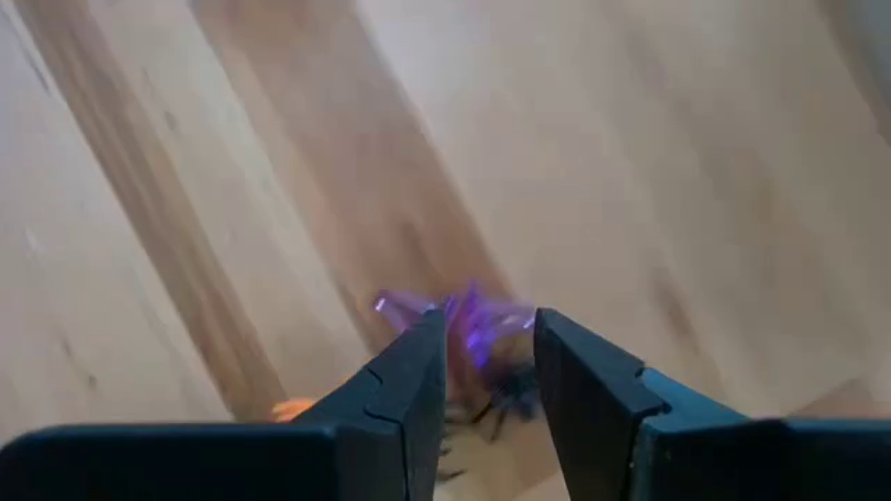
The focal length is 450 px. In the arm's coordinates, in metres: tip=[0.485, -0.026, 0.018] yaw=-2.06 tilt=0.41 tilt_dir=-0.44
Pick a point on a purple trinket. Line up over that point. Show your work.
Purple trinket: pixel (467, 319)
Spot straight below the gripper: (491, 319)
Gap right in the image ≈ -0.007 m
Gap up in the image ≈ 0.000 m
Image right, in the arm's axes = (cos(yaw), sin(yaw)) = (cos(-2.06), sin(-2.06)) = (-0.470, -0.883)
Image up, in the arm's axes = (-sin(yaw), cos(yaw)) = (0.883, -0.470)
Move = gap right × image right + gap up × image up = -0.007 × (-0.470, -0.883) + 0.000 × (0.883, -0.470) = (0.003, 0.006) m
Target = tip + move = (0.485, -0.026) + (0.003, 0.006) = (0.488, -0.020) m
Distance to move = √(0.003² + 0.006²) = 0.007 m
Lined up to begin with (within 0.02 m)? 0.007 < 0.02, so yes
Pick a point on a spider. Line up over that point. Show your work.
Spider: pixel (504, 397)
Spot straight below the gripper: (491, 319)
Gap right in the image ≈ 0.004 m
Gap up in the image ≈ -0.023 m
Image right, in the arm's axes = (cos(yaw), sin(yaw)) = (cos(-2.06), sin(-2.06)) = (-0.470, -0.883)
Image up, in the arm's axes = (-sin(yaw), cos(yaw)) = (0.883, -0.470)
Move = gap right × image right + gap up × image up = 0.004 × (-0.470, -0.883) + (-0.023) × (0.883, -0.470) = (-0.022, 0.007) m
Target = tip + move = (0.485, -0.026) + (-0.022, 0.007) = (0.463, -0.019) m
Distance to move = √((-0.022)² + 0.007²) = 0.023 m
Lined up to begin with (within 0.02 m)? 0.023 ≥ 0.02, so no
